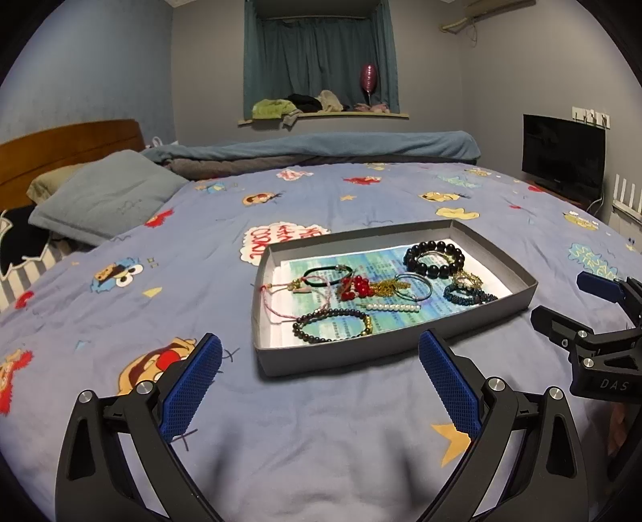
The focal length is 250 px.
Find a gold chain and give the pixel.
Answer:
(387, 288)

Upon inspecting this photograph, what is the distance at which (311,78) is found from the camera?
7.160 feet

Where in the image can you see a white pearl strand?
[393,307]

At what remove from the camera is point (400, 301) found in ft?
0.831

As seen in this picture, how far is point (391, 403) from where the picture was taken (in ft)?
0.501

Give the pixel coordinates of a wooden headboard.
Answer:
[68, 145]

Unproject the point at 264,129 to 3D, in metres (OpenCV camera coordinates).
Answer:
(-0.517, -1.239, 1.972)

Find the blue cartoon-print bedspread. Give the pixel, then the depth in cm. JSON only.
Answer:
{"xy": [200, 249], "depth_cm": 39.8}

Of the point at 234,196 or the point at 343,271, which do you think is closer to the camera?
the point at 343,271

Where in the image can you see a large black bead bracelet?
[433, 257]

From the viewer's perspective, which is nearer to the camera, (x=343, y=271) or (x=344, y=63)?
(x=343, y=271)

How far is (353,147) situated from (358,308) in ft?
3.442

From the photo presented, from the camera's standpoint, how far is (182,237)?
449 millimetres

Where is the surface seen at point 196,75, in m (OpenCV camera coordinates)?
(-1.156, -1.762, 1.569)

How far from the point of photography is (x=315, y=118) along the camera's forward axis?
77.59 inches

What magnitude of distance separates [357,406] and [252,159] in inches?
44.31

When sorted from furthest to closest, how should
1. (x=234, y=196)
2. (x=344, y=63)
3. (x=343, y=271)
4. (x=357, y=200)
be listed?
1. (x=344, y=63)
2. (x=234, y=196)
3. (x=357, y=200)
4. (x=343, y=271)

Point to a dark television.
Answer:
[562,154]

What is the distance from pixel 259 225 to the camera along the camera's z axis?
480 mm

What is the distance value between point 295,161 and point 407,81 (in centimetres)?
173.5

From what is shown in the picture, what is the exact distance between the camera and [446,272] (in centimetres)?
27.6

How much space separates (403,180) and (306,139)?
22.59 inches

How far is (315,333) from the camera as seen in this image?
0.737ft
